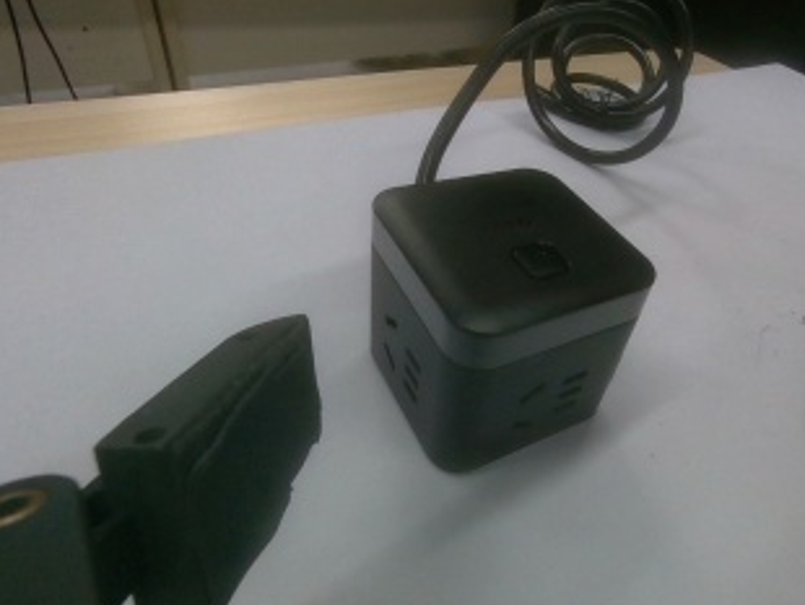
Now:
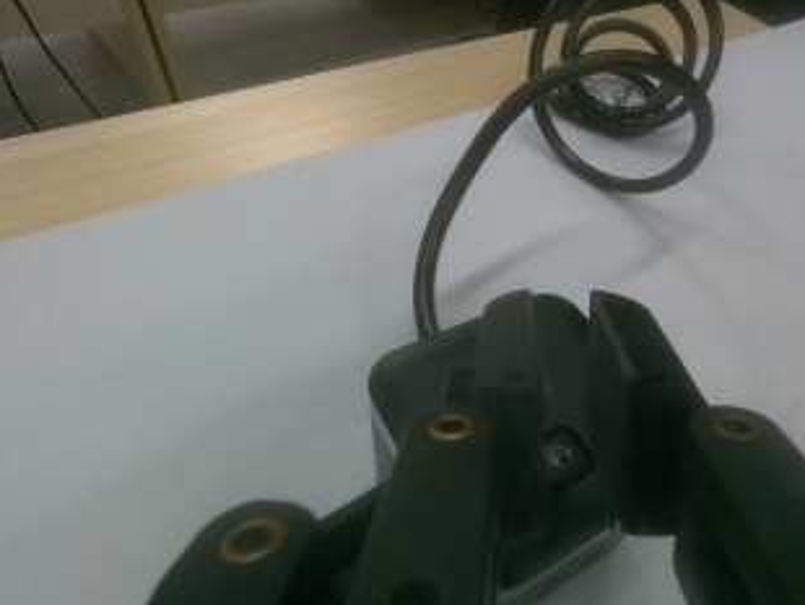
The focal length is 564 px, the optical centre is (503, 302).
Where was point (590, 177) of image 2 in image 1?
[575, 153]
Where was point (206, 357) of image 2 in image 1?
[214, 250]
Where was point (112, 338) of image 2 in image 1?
[129, 231]
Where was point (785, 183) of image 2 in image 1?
[754, 172]
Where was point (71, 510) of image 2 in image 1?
[77, 350]
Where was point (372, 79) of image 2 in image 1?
[380, 83]
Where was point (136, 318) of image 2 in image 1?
[152, 219]
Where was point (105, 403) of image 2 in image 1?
[117, 276]
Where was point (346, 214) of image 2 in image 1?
[352, 162]
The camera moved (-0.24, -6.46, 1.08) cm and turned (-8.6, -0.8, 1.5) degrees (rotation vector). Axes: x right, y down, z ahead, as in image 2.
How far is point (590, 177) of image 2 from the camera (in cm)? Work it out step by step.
Same point in image 1: (575, 153)
Lens distortion: small
Without the rotation = (575, 153) rotated by (8.6, 0.8, -1.5) degrees = (582, 55)
Disparity in y = 55 - 177 = -122 px
Pixels from centre = 55 - 302 = -247 px
Depth = (focal length · move down - pixels from centre · move ahead) / disparity = (564 · (-6.46) - (-247) · 1.08) / (-122) = (-3643.44 - (-266.76)) / (-122) = -3376.68 / (-122) = 27.7 cm
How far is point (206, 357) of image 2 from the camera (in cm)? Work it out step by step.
Same point in image 1: (214, 250)
Lens distortion: small
Without the rotation = (214, 250) rotated by (8.6, 0.8, -1.5) degrees = (215, 171)
Disparity in y = 171 - 357 = -186 px
Pixels from centre = 171 - 302 = -131 px
Depth = (focal length · move down - pixels from centre · move ahead) / disparity = (564 · (-6.46) - (-131) · 1.08) / (-186) = (-3643.44 - (-141.48)) / (-186) = -3501.96 / (-186) = 18.8 cm
